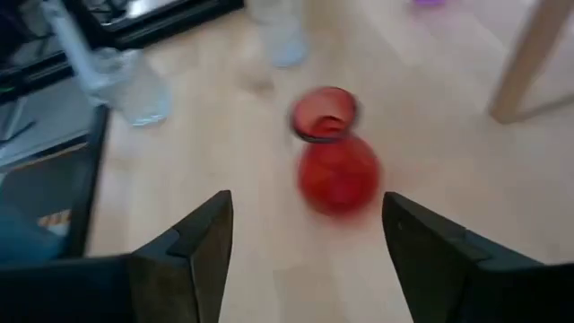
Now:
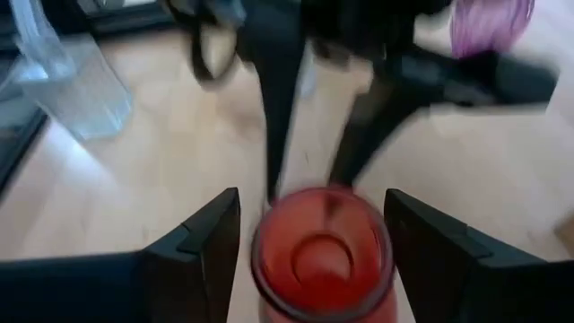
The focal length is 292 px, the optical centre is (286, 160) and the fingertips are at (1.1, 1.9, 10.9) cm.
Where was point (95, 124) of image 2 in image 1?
[148, 112]
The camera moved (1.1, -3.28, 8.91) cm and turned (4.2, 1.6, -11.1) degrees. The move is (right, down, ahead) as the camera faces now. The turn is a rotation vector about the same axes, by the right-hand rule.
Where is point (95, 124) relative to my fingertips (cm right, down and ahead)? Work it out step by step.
Same point in image 1: (148, 112)
Lens distortion: small
Corrected for the turn = (148, 112) rotated by (-4.2, -1.6, 11.1) degrees = (150, 107)
Parallax in x = 150 − 95 = 55 px
Pixels from centre = 150 − 286 = -136 px
Depth = (focal length × move right − pixels from centre × move ahead) / parallax = (292 × 1.1 − (-136) × 8.91) / 55 = (321.2 − (-1211.76)) / 55 = 1532.96 / 55 = 27.9 cm
Right of the camera ≈ -18.5 cm
Down from the camera ≈ -3.5 cm
Offset = (right, down, depth) − fingertips = (-18.5, -3.5, 27.9) − (1.1, 1.9, 10.9) = (-19.6, -5.4, 17.0) cm
Between the fingers? no
